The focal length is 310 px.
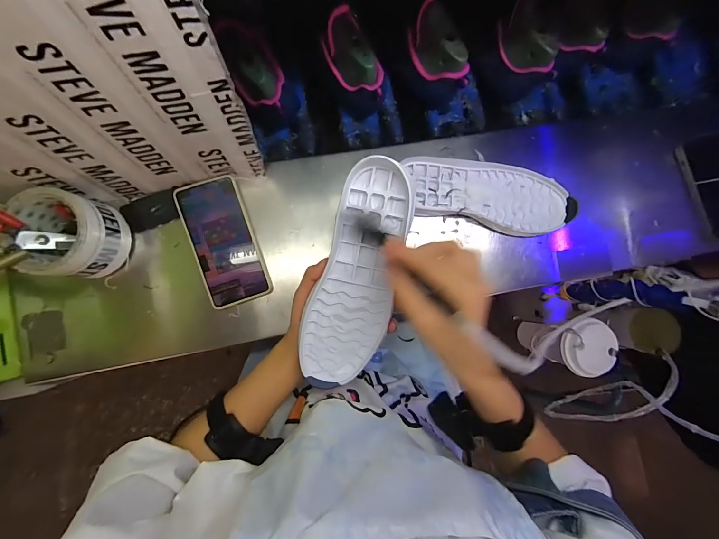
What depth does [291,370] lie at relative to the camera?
364 mm

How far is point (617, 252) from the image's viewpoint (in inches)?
18.54

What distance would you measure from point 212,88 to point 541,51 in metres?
0.446

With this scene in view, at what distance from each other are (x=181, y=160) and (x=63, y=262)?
0.543 feet

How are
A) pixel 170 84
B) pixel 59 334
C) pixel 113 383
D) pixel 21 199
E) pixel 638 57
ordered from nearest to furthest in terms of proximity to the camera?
1. pixel 170 84
2. pixel 21 199
3. pixel 59 334
4. pixel 638 57
5. pixel 113 383

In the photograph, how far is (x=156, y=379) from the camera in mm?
1115

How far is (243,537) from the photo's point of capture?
20.2 cm

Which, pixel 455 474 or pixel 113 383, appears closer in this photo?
pixel 455 474

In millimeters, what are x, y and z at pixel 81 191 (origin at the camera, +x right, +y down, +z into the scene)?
(-346, -97, 390)

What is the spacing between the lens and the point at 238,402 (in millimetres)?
350

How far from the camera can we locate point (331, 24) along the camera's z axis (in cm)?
40.0

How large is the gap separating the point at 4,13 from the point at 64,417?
1.329 metres

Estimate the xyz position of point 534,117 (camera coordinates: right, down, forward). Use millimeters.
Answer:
(297, -257, 531)

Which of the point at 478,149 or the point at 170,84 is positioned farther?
the point at 478,149

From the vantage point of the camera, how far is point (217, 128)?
0.328 m

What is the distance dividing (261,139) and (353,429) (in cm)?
41.9

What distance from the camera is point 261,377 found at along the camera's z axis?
359 millimetres

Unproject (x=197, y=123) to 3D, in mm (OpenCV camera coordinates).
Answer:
(-163, -147, 315)

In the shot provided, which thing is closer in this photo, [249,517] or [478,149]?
[249,517]

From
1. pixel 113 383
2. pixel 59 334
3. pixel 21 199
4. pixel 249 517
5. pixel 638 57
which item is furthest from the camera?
pixel 113 383

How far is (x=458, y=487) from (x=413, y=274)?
7.02 inches

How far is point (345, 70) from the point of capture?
434 millimetres

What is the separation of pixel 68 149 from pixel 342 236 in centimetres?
28.6
